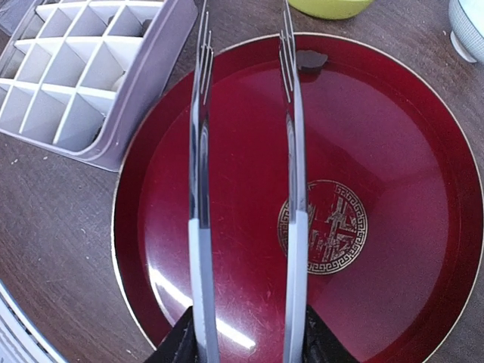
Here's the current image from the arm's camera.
Suppose someone pokes the yellow-green bowl @ (325, 10) so it slides left in the picture; does it go toward the centre or away from the centre of the frame?
Answer:
Toward the centre
Gust hitting the red plate @ (395, 197) on its centre-facing side: would it move right or left in the photo?
Answer:
Right
